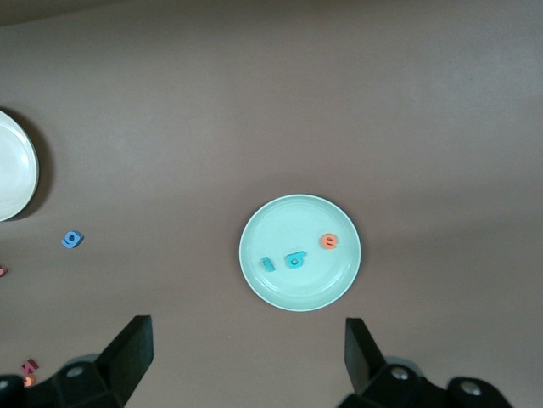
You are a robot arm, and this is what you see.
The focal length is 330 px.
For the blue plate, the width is 20cm.
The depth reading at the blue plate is 56cm.
